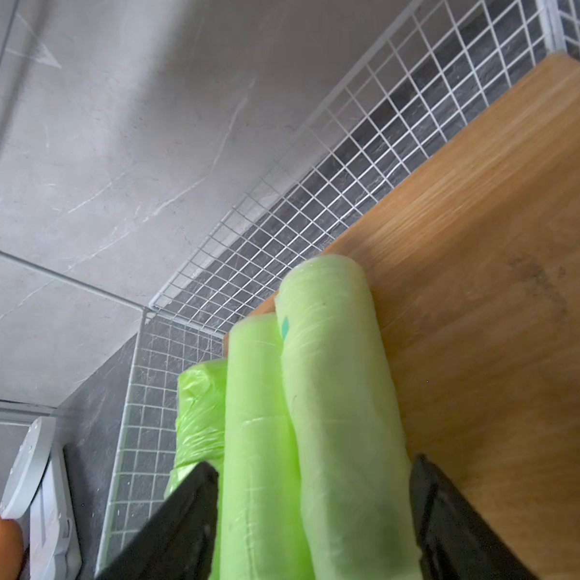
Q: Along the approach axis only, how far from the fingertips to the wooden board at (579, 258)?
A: 6 centimetres
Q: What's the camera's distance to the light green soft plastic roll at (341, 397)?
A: 13 centimetres
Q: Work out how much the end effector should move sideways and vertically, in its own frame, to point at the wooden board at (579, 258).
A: Right by 10 centimetres / up by 4 centimetres
